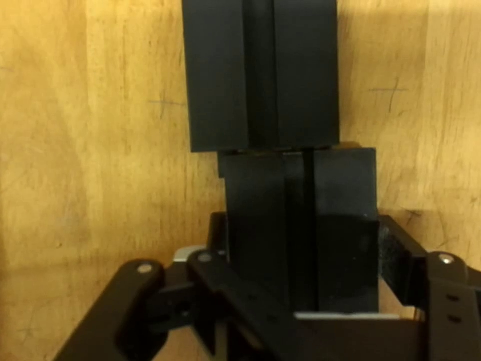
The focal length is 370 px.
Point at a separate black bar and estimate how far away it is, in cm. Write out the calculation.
Location: (304, 18)
Endpoints: (276, 73), (337, 72)
Size in pixels = sqrt((337 - 276)^2 + (73 - 72)^2) = 61 px
Physical size: about 2.4 cm
Depth = focal length * physical size / size in pixels = 370 * 2.4 / 61 = 14.6 cm
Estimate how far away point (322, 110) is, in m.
0.149
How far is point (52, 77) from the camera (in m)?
0.173
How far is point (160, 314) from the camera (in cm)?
11.2
